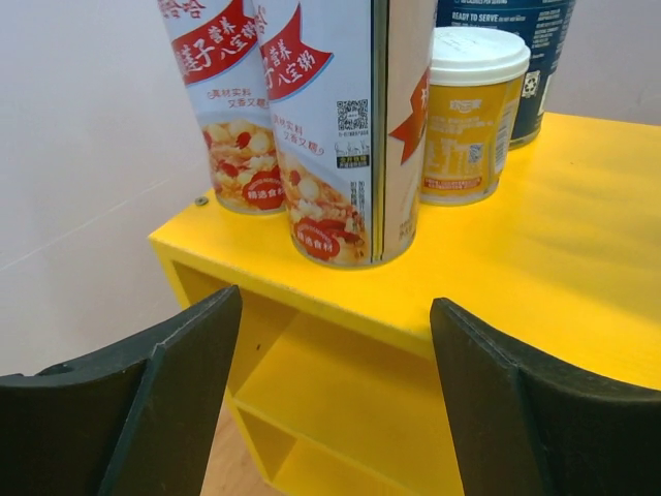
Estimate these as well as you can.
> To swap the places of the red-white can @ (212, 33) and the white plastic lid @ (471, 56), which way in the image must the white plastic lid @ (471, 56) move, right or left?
left
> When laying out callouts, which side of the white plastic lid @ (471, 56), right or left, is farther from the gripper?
right
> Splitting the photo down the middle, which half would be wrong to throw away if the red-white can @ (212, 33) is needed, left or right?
left
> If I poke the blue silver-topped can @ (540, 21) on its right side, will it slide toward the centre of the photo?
yes
